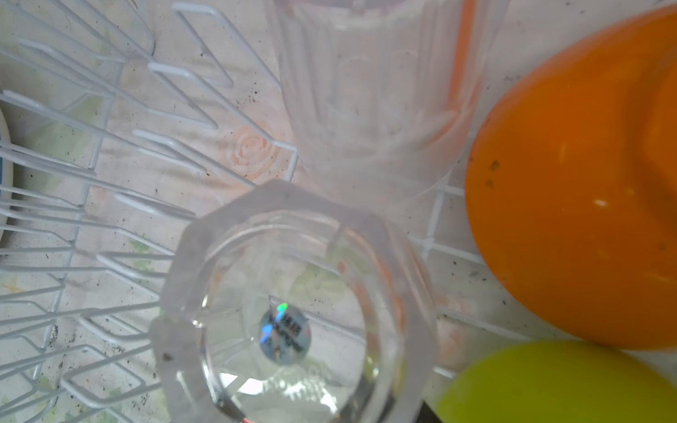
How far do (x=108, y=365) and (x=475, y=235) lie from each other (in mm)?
258

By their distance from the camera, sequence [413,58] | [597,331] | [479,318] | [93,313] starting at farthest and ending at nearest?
[93,313]
[479,318]
[597,331]
[413,58]

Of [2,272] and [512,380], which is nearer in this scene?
[512,380]

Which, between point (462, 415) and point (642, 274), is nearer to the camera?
point (642, 274)

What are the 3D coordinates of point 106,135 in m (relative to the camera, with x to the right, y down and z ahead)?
(-0.181, -0.055, 0.225)

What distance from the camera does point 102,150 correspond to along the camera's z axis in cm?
22.9

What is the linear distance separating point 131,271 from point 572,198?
0.819ft

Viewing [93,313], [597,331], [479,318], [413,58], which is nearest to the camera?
[413,58]

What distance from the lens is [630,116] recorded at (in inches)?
3.71

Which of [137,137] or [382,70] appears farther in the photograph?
[137,137]

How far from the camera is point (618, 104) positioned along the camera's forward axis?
0.097 metres

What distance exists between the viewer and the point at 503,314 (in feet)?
0.525

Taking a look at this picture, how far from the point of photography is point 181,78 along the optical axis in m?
0.222

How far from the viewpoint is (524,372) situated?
0.118m

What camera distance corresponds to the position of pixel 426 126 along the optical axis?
4.23 inches

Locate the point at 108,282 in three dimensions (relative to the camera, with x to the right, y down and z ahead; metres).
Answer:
(-0.176, 0.051, 0.212)

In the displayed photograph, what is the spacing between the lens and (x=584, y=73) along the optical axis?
10.8 centimetres

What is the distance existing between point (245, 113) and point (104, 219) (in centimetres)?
13.7

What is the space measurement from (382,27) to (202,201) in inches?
6.72

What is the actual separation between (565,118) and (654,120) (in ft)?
0.067

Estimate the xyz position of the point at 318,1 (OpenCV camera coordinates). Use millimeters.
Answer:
(-5, -46, 75)

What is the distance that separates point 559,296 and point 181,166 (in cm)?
22.3

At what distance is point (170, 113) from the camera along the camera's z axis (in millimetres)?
218
